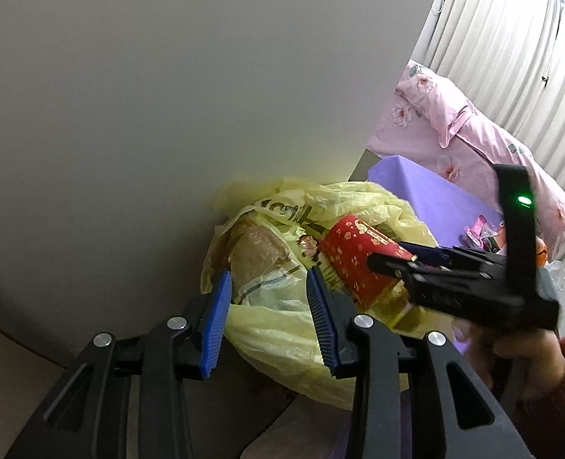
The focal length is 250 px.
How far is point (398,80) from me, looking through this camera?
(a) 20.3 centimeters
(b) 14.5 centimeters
a
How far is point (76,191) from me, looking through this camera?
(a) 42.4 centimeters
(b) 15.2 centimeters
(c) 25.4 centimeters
b
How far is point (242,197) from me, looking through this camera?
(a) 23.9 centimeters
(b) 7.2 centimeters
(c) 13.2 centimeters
a
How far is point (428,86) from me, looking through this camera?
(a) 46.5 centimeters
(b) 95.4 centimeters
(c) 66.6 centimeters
c
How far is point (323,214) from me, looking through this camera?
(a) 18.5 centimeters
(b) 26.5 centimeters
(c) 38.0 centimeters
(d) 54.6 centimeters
b
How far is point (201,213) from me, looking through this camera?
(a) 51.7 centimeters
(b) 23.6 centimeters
b
